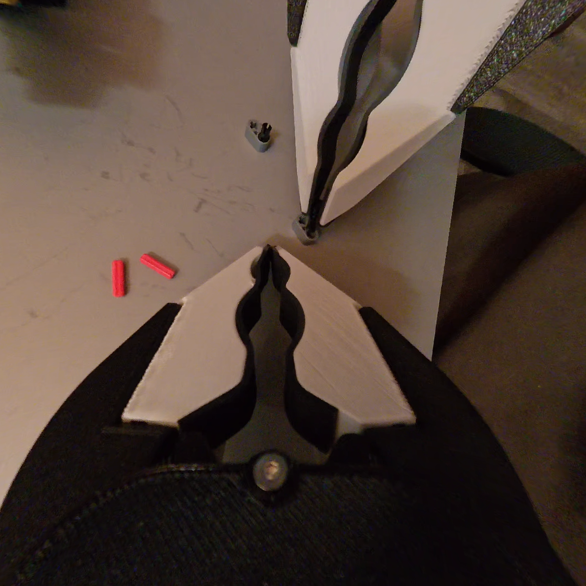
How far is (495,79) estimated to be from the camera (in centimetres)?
8.8

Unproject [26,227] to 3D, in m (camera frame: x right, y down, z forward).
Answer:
(-0.114, -0.028, 0.123)

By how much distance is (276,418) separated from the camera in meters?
0.142

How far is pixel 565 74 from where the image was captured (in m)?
1.615

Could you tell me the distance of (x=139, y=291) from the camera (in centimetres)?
13.2

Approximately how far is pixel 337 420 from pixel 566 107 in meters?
2.220

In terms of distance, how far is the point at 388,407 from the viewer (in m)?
0.069

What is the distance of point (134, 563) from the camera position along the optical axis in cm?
4.3

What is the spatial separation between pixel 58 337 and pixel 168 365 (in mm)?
79

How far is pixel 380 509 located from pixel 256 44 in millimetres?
226

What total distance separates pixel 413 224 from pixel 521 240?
6.4 cm

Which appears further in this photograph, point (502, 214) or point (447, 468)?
point (502, 214)

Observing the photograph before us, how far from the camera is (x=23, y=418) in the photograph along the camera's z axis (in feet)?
0.367

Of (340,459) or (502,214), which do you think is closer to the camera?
(340,459)

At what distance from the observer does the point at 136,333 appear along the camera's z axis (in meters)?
0.084

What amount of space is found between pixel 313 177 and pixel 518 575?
0.398 feet

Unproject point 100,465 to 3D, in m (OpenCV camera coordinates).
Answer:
(-0.036, 0.032, 0.056)

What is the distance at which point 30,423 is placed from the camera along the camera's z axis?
0.113m

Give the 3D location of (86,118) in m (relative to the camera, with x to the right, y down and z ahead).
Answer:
(-0.100, -0.085, 0.138)

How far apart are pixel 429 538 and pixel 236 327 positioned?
0.059 m
